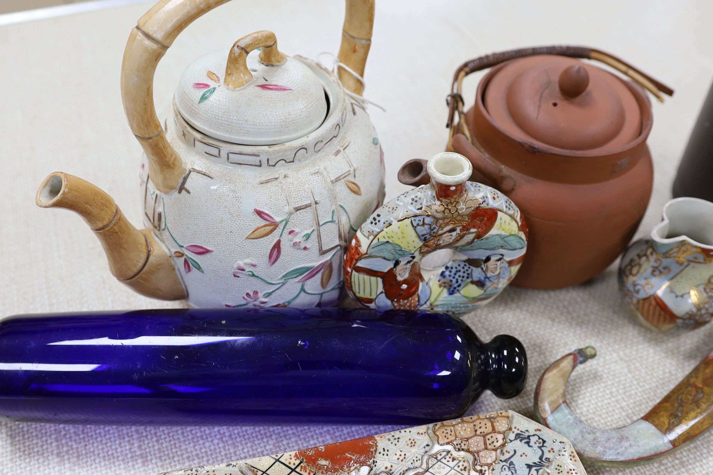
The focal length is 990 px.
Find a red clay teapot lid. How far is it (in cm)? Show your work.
Location: (562, 104)
Edges: (487, 87), (641, 120)
Apparent size = √((641 − 487)² + (120 − 87)²) = 157 px
Physical size ≈ 10.4 cm
Depth = focal length × physical size ÷ apparent size = 990 × 10.4 ÷ 157 = 65.6 cm
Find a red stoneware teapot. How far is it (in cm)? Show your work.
Location: (560, 152)
Edges: (526, 49), (600, 270)
Apparent size = √((600 − 526)² + (270 − 49)²) = 233 px
Physical size ≈ 15.5 cm
Depth = focal length × physical size ÷ apparent size = 990 × 15.5 ÷ 233 = 65.9 cm
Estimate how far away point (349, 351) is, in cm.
61.3
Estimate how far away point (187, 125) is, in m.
0.601
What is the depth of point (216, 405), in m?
0.613
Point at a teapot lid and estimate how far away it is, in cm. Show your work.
Location: (252, 93)
Edges: (176, 90), (326, 101)
Apparent size = √((326 − 176)² + (101 − 90)²) = 150 px
Physical size ≈ 8.9 cm
Depth = focal length × physical size ÷ apparent size = 990 × 8.9 ÷ 150 = 58.7 cm
